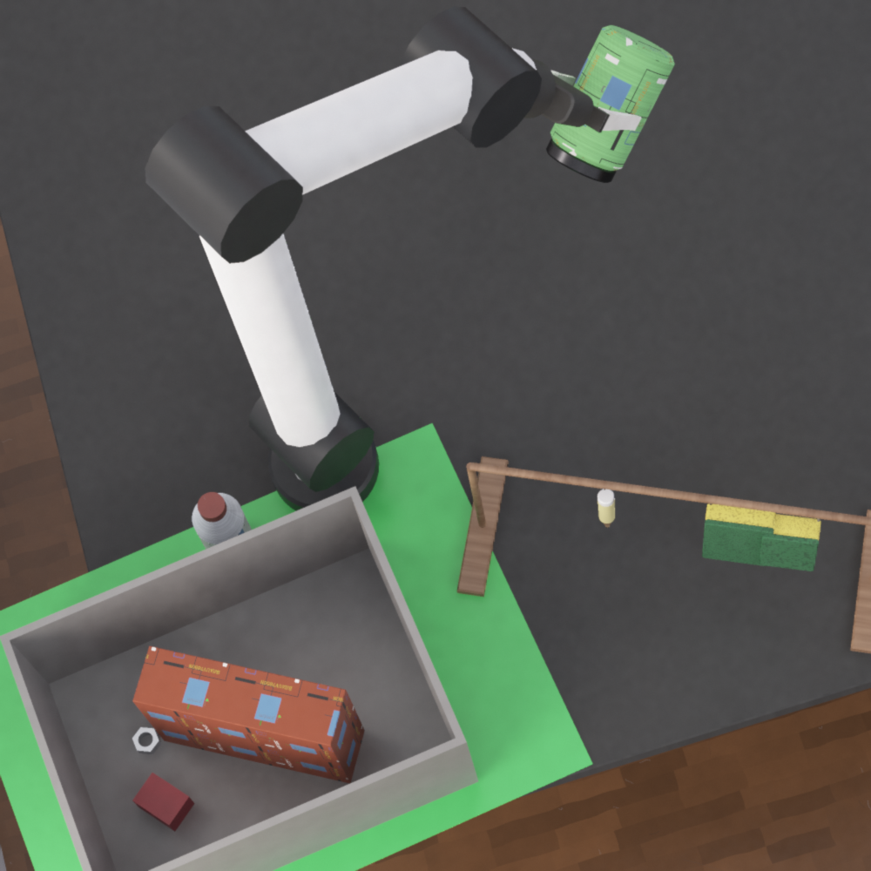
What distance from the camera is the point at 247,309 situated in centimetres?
213.2

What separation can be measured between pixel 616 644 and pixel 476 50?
0.696 metres

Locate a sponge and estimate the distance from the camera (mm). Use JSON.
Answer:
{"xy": [791, 543], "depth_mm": 2354}

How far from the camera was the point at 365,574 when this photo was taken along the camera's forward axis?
2.553m

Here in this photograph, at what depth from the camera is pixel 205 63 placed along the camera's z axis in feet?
9.254

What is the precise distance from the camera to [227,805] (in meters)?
2.470

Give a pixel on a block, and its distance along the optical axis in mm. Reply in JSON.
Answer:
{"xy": [163, 801], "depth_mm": 2444}

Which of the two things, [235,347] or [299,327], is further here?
[235,347]

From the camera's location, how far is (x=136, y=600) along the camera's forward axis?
242.7cm

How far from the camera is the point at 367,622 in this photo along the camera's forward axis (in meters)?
2.532

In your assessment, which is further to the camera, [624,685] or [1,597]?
[1,597]

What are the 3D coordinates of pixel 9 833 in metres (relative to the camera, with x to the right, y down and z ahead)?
(-0.622, 0.580, 3.361)

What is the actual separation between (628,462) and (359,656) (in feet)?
1.219

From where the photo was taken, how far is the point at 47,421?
360.0 centimetres

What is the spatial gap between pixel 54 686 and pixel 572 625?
0.574 m

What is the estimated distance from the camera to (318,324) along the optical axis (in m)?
2.676

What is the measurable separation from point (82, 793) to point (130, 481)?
374 millimetres

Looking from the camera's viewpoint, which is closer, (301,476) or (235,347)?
(301,476)

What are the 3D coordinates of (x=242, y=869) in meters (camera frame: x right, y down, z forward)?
(-0.200, 0.450, 2.388)
